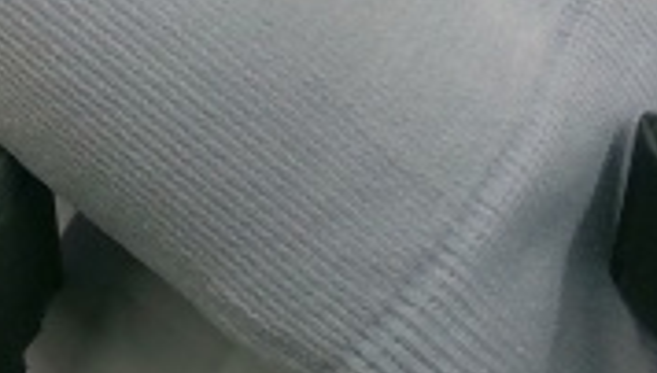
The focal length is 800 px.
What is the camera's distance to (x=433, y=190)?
0.080 m

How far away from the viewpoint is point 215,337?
0.332 feet

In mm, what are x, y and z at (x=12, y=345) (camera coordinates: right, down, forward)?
(-31, 16, 77)

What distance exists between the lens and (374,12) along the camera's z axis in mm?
85

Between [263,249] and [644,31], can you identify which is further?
[644,31]

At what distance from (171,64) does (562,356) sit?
5.0 cm

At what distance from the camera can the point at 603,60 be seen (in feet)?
0.321

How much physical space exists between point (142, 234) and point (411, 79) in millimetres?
32

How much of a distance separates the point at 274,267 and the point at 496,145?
27 millimetres

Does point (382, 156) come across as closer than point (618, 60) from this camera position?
Yes

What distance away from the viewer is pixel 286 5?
0.259 feet

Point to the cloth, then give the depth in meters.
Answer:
(334, 31), 0.081 meters

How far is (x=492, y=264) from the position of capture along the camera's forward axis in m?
0.081

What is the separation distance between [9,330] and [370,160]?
0.127 ft

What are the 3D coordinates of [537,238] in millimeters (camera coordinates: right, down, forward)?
(22, 5, 85)

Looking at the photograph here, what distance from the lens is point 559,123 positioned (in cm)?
9.0

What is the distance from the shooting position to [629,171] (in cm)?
9.1
